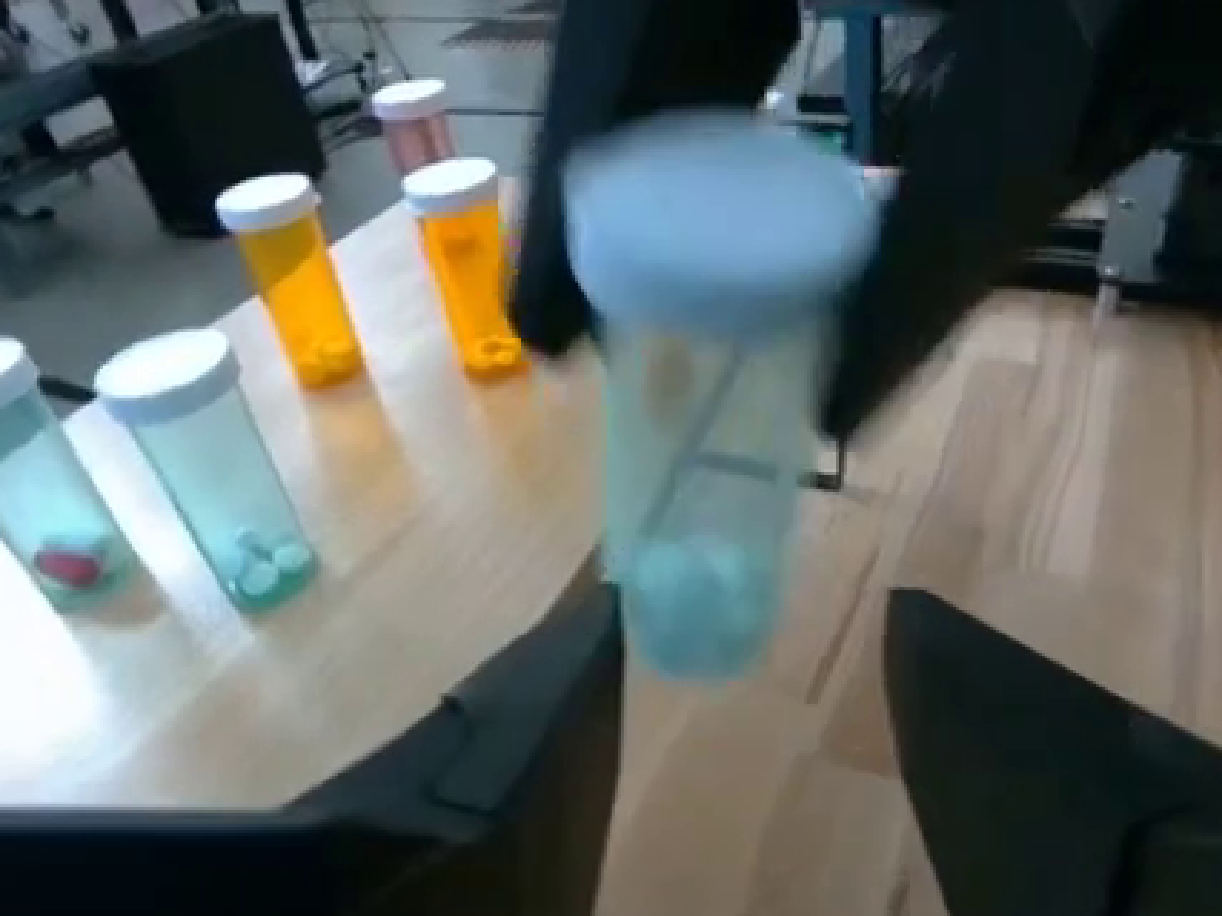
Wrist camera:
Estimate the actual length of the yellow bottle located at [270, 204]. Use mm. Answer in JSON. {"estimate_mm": 64}
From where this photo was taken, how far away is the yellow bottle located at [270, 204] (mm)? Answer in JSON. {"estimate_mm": 262}
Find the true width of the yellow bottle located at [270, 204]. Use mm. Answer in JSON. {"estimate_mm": 23}
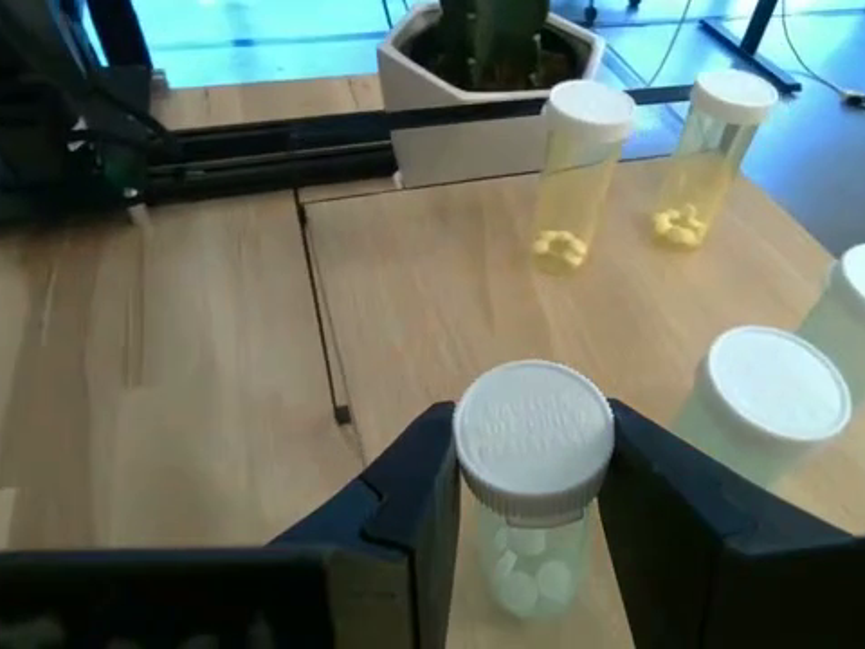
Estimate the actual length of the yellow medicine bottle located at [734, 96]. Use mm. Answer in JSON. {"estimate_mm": 64}
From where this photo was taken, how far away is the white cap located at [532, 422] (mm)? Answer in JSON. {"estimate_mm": 91}
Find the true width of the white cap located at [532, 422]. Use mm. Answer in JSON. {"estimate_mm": 24}
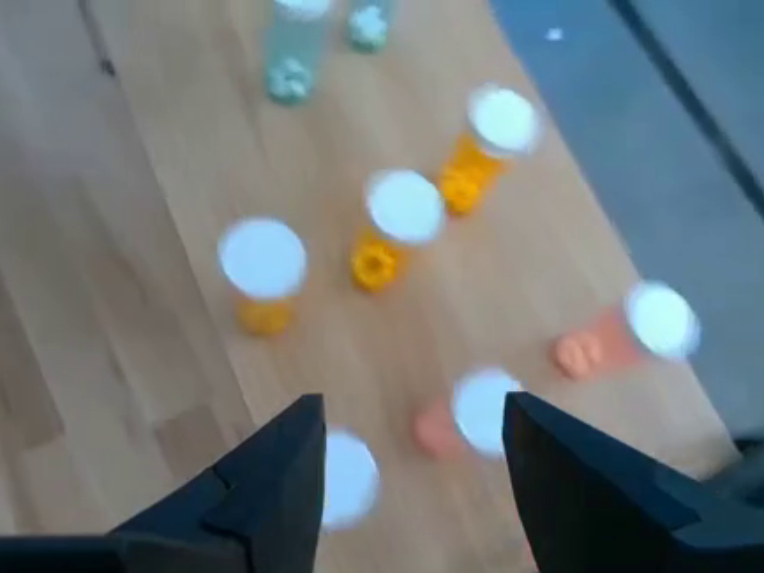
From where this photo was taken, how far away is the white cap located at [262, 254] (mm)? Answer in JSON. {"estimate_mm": 188}
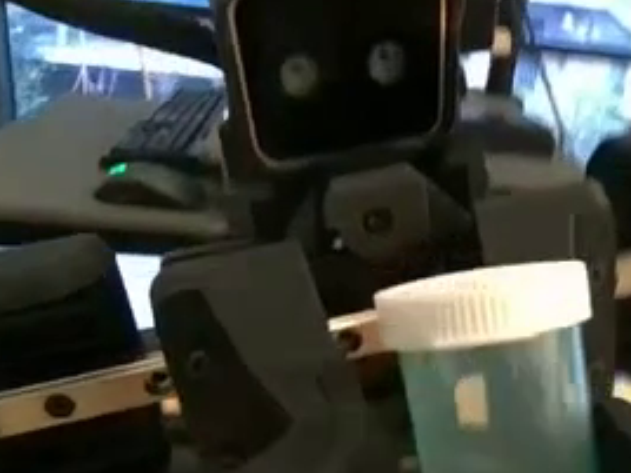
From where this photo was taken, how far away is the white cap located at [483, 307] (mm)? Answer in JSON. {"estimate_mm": 87}
